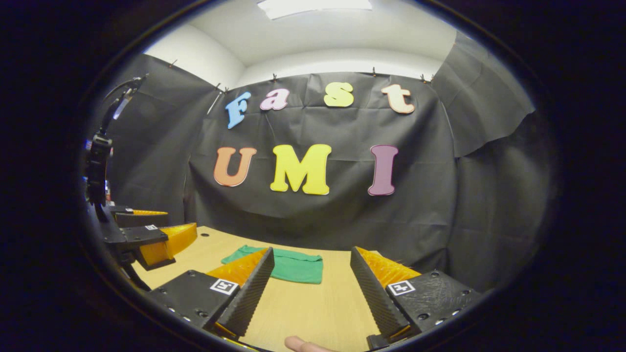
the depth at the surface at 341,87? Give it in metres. 0.90 m.
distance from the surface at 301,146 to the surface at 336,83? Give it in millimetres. 622 mm.
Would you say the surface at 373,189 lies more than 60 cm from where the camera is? Yep.
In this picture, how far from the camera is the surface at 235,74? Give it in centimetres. 127 cm.
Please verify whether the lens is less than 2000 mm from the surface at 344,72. Yep.
